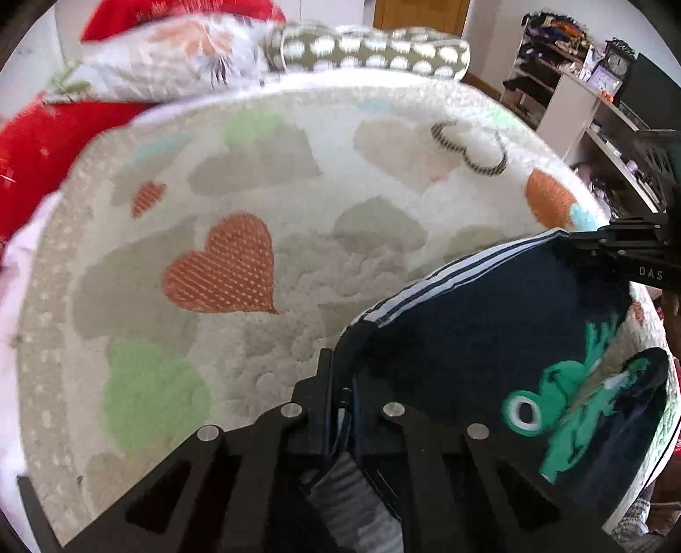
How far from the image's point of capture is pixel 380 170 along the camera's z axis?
24.1 centimetres

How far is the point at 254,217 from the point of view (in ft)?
0.665

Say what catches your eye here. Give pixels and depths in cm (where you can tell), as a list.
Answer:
- wooden door [419,8]
- navy pants [484,324]: 15.8 cm

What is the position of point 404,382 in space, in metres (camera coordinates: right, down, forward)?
(0.034, 0.057, 0.135)

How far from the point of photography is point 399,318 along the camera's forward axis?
0.467ft

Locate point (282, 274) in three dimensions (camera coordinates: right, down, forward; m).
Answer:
(-0.039, -0.002, 0.180)

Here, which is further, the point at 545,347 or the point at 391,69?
the point at 391,69

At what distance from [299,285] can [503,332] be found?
0.464ft

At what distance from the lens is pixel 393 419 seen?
0.237 feet

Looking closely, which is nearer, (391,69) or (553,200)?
(553,200)

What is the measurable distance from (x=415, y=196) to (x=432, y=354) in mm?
143

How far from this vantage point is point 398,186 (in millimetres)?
232

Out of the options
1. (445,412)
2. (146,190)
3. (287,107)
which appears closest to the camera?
(445,412)

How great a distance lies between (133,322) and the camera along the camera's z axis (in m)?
0.155

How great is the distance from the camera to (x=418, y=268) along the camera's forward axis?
0.189 m

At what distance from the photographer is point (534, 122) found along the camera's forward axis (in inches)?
52.70

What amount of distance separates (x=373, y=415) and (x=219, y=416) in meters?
0.106

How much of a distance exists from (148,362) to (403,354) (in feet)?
0.545
